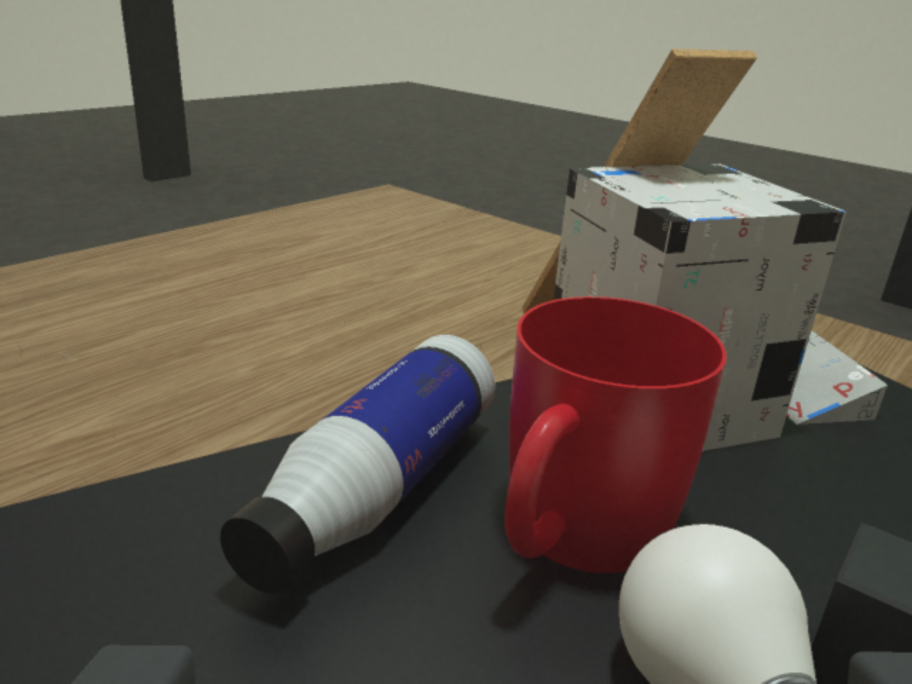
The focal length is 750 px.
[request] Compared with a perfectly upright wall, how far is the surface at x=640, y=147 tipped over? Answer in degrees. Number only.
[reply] 35
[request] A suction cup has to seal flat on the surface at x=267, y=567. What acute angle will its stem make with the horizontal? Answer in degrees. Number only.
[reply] 0
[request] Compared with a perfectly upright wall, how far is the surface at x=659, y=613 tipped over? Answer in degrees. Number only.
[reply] 27
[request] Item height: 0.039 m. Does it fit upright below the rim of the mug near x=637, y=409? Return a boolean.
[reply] True
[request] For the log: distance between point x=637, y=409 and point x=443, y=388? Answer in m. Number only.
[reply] 0.100
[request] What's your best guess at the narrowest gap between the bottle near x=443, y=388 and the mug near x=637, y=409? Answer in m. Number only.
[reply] 0.027
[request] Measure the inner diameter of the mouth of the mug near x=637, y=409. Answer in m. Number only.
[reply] 0.073
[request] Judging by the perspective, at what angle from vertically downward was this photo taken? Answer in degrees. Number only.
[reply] 64
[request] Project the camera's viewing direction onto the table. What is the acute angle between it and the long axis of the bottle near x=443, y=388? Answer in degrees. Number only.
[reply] 26
